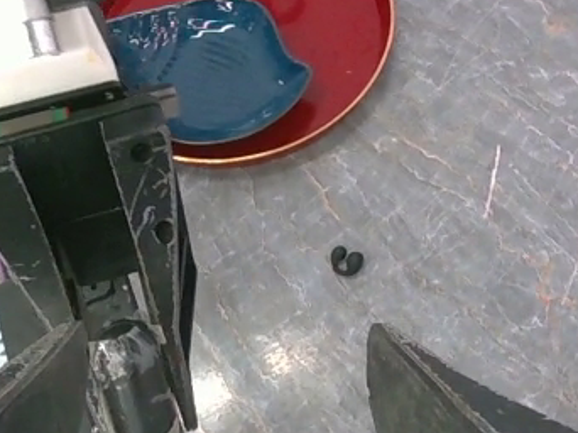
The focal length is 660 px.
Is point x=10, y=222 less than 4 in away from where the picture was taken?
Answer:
No.
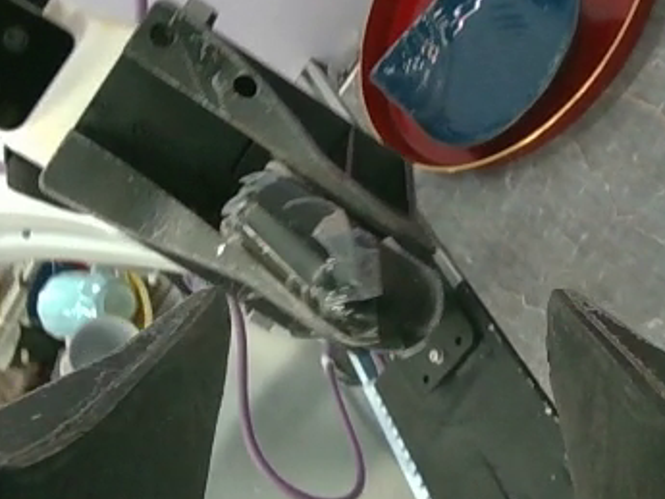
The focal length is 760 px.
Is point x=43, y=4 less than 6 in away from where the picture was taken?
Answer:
No.
